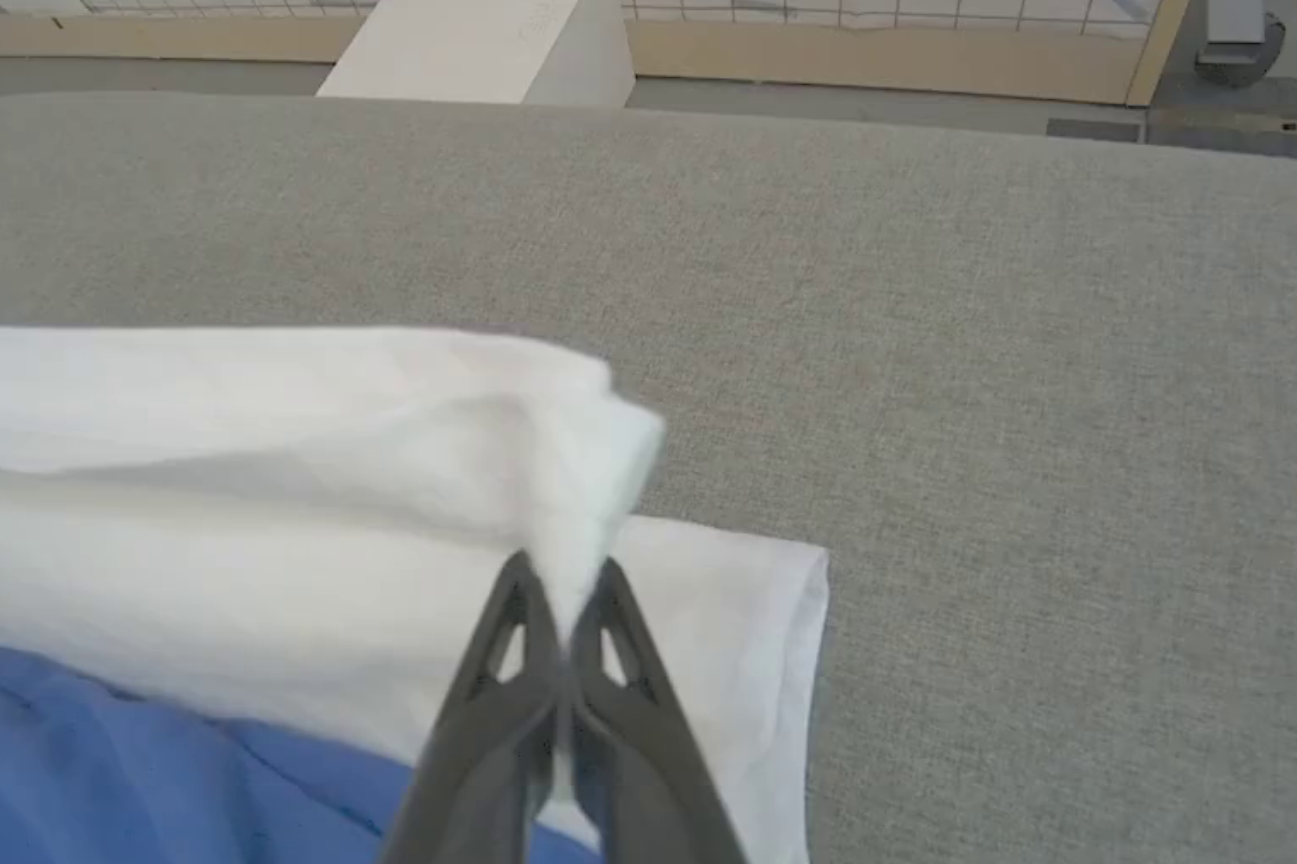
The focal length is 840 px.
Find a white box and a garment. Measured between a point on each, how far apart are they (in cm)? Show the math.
White box: at (496, 19), depth ≈ 76.8 cm
Garment: at (19, 859), depth ≈ 22.3 cm
Gap across the image ≈ 54.9 cm
Depth gap = 76.8 - 22.3 = 54.5 cm
Straight-line distance = sqrt(gap across the image^2 + depth gap^2) = sqrt(54.9^2 + 54.5^2) = 77.4 cm
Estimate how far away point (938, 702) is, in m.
0.198
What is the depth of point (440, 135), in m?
0.367
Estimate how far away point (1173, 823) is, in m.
0.175
